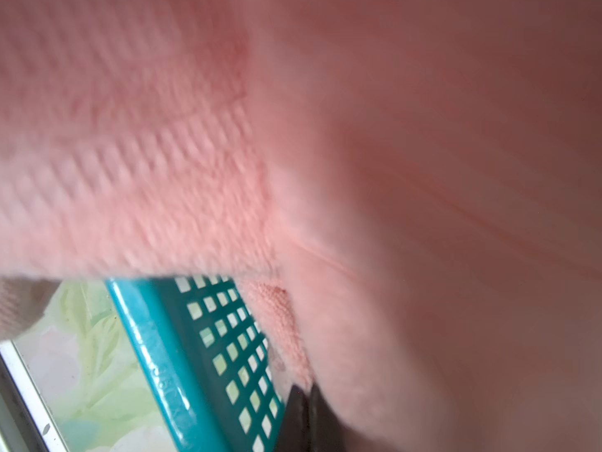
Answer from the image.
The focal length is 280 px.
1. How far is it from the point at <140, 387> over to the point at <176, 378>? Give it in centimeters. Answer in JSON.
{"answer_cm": 12.8}
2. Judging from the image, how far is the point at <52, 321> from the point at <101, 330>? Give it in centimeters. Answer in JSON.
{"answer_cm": 3.1}
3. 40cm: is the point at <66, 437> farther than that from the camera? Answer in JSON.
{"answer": false}
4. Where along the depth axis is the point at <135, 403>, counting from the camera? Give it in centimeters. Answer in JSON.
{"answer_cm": 17.8}
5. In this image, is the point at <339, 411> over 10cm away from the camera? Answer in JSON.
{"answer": false}
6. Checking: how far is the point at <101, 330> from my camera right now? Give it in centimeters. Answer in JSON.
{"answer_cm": 18.3}
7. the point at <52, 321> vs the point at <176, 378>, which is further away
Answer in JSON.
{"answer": "point at <52, 321>"}
